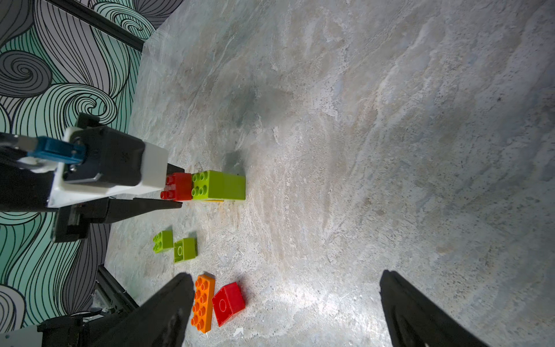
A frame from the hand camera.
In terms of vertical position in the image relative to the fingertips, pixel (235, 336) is further down.
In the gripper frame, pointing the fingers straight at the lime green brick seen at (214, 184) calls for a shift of 82mm to the left and 28mm down.
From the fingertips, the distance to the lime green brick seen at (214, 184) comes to 162mm.
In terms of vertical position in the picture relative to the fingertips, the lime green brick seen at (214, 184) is further up.
